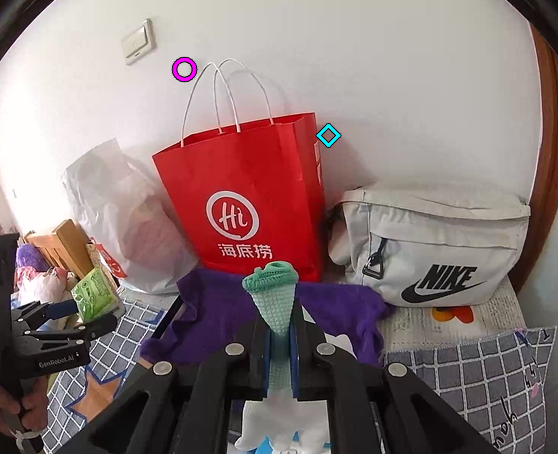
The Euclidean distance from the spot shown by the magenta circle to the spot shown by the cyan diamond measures 0.291 metres.
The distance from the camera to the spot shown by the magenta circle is 0.327 metres.
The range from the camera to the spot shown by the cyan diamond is 0.351 metres.
